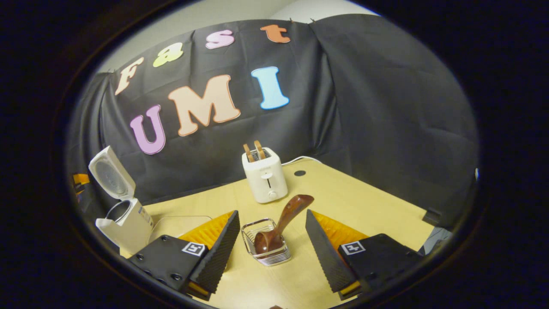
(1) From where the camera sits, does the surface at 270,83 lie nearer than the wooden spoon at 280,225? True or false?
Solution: false
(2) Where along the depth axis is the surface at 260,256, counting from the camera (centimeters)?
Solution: Maybe 18.4 cm.
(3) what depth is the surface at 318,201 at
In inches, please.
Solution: 15.9 in or so.
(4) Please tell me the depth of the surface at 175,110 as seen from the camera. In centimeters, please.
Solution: Roughly 55.2 cm from the viewpoint.
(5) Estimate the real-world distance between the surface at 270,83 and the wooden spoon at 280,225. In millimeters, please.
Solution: Roughly 783 mm in a straight line.
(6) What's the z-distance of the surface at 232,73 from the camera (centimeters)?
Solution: 61.4 cm or so.
